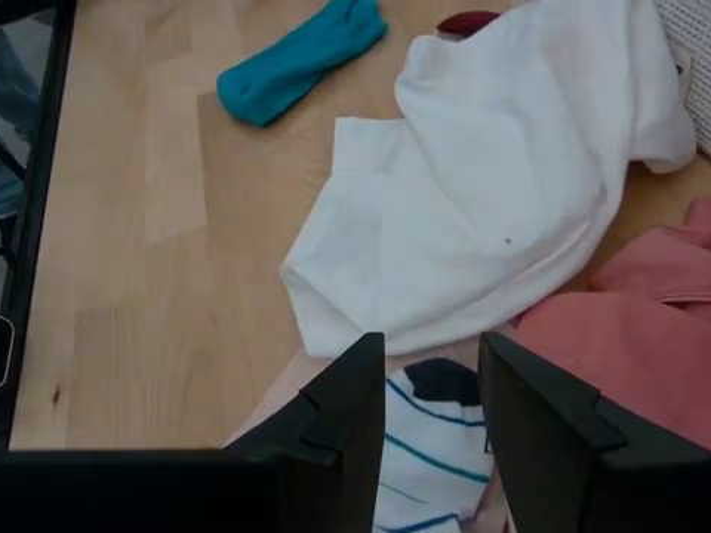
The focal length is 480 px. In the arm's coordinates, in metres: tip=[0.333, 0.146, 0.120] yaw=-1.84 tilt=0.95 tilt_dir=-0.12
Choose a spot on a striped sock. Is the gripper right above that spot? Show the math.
Striped sock: pixel (436, 456)
Spot straight below the gripper: (461, 450)
Gap right in the picture: about -0.010 m
Gap up in the picture: about -0.002 m
Picture right, in the arm's axes = (cos(yaw), sin(yaw)) = (cos(-1.84), sin(-1.84)) = (-0.266, -0.964)
Picture up, in the arm's axes = (-sin(yaw), cos(yaw)) = (0.964, -0.266)
Move = gap right * picture right + gap up * picture up = -0.010 * (-0.266, -0.964) + (-0.002) * (0.964, -0.266) = (0.001, 0.010) m
Target = tip + move = (0.333, 0.146) + (0.001, 0.010) = (0.334, 0.156) m
Length of the move = sqrt(0.001^2 + 0.010^2) = 0.010 m
Lined up (within 0.02 m)? 0.010 < 0.02, so yes
